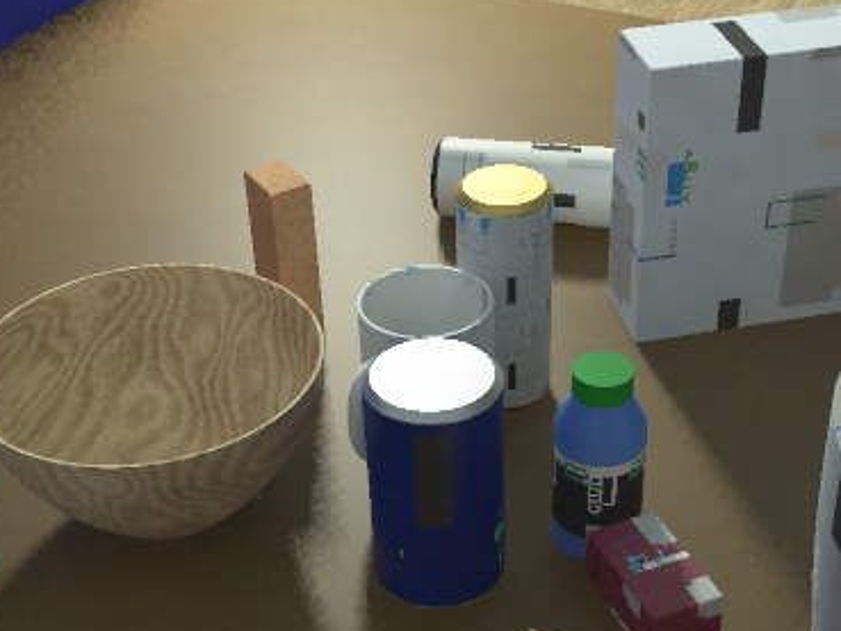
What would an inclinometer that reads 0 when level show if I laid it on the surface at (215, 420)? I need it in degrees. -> 47 degrees
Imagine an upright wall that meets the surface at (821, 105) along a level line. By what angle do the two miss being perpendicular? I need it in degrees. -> 90 degrees
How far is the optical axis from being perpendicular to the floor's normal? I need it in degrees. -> 33 degrees
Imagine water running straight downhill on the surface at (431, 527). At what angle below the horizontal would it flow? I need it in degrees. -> 90 degrees
